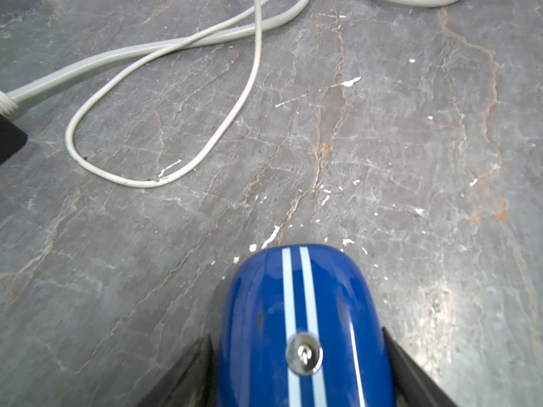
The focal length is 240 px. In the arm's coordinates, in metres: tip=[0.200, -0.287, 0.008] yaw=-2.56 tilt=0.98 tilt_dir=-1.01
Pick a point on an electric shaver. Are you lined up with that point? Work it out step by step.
Electric shaver: pixel (301, 312)
Going straight down, the gripper lands at: (293, 348)
Error right in the picture ≈ 0.002 m
Error up in the picture ≈ 0.008 m
Picture right, in the arm's axes = (cos(yaw), sin(yaw)) = (cos(-2.56), sin(-2.56)) = (-0.836, -0.549)
Picture up, in the arm's axes = (-sin(yaw), cos(yaw)) = (0.549, -0.836)
Move = error right × picture right + error up × picture up = 0.002 × (-0.836, -0.549) + 0.008 × (0.549, -0.836) = (0.003, -0.008) m
New position = tip + move = (0.200, -0.287) + (0.003, -0.008) = (0.203, -0.295) m
Distance to move = √(0.003² + (-0.008)²) = 0.009 m
Lined up (within 0.02 m)? 0.009 < 0.02, so yes
